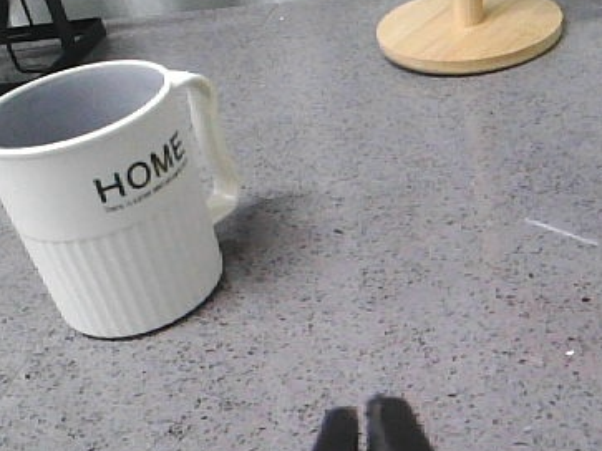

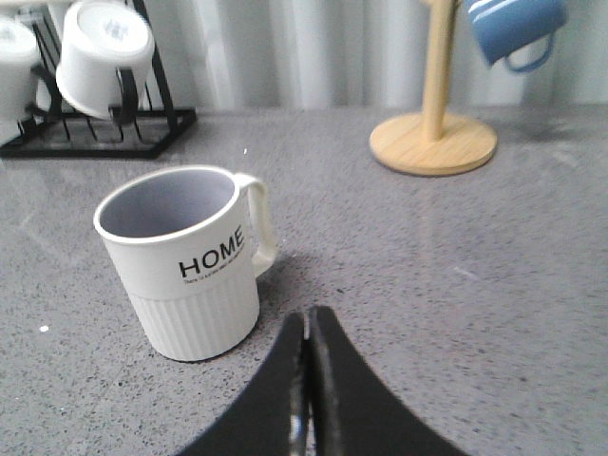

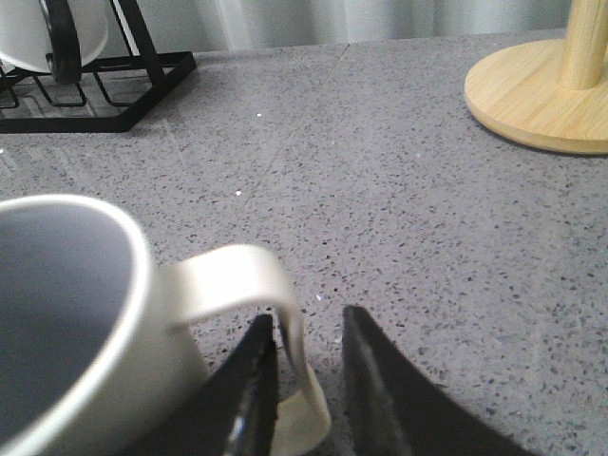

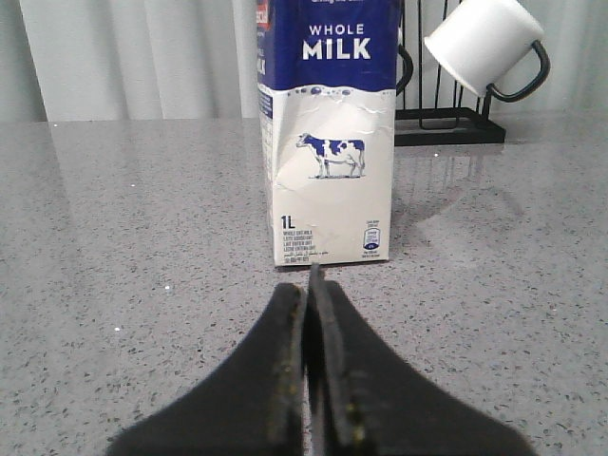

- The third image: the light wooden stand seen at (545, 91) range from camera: 27.9cm
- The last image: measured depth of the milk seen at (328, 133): 26.1cm
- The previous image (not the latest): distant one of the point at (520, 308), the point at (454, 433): the point at (520, 308)
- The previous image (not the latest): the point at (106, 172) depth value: 32.1cm
